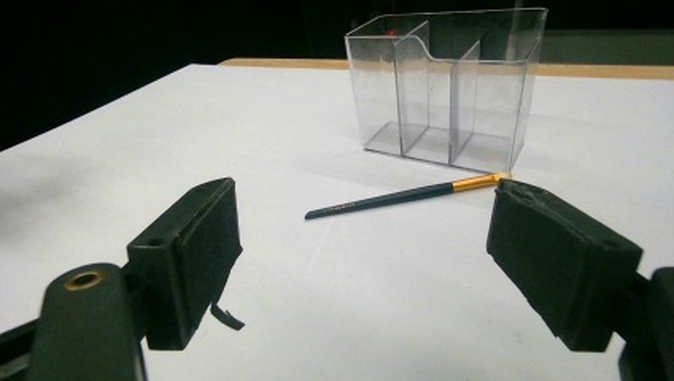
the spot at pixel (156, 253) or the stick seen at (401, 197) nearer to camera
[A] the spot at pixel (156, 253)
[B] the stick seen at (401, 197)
[A]
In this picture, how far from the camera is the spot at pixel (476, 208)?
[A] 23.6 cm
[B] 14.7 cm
[A]
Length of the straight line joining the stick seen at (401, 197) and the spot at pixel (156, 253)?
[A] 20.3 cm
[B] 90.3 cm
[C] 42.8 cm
[A]
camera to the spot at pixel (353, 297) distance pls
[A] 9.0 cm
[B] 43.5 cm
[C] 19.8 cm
[C]
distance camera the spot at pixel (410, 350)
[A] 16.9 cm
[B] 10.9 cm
[A]
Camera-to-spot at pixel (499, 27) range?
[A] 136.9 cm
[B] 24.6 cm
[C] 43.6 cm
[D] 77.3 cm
[B]
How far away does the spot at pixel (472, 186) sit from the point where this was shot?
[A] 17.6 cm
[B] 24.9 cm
[B]
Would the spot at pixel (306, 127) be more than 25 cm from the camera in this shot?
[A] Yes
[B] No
[A]
